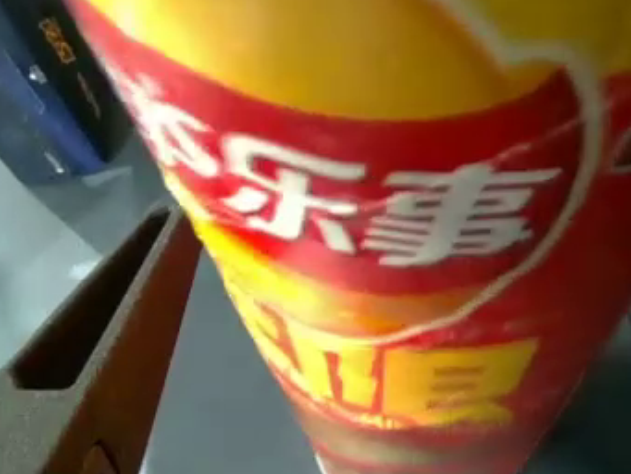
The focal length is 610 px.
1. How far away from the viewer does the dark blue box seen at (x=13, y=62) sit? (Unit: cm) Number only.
22.1
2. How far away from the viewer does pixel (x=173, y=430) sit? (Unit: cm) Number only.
21.7
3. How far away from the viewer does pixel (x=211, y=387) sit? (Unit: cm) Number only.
22.2
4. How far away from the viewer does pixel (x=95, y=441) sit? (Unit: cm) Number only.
8.3
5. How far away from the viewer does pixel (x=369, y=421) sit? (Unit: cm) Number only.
9.6
